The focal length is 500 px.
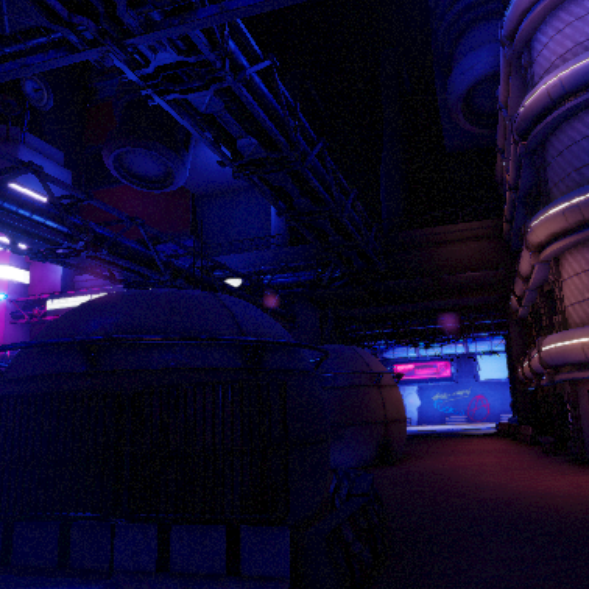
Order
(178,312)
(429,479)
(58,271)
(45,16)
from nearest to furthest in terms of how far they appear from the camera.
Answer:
(45,16)
(178,312)
(429,479)
(58,271)

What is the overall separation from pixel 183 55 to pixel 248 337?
7.29 meters

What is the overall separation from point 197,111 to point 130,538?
40.0 feet

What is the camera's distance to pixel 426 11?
52.8 m

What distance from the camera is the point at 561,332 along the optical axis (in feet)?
54.4

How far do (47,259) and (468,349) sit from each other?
40.5 meters

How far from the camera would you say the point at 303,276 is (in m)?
36.4

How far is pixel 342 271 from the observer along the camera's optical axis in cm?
3145

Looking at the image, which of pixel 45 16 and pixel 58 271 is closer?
pixel 45 16

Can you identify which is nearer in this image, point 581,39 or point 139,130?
point 581,39

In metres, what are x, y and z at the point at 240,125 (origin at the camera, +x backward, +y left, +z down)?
(-16.53, 1.62, -5.41)

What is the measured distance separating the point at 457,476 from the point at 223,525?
11.6 m

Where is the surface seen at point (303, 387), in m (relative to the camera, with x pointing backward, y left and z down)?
(-10.81, -0.24, 2.03)

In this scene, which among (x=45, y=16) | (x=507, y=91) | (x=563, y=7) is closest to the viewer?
(x=45, y=16)

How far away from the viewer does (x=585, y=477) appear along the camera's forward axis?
45.0ft

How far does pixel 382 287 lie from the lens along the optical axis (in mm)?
33033

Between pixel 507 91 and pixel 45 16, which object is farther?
pixel 507 91

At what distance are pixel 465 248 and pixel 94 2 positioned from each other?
100ft

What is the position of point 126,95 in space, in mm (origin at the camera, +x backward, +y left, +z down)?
(-37931, 11769, -14217)

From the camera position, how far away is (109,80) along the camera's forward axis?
193 ft

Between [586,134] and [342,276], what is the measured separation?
1944 centimetres

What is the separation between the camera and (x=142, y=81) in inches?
526

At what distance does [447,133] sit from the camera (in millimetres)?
39824
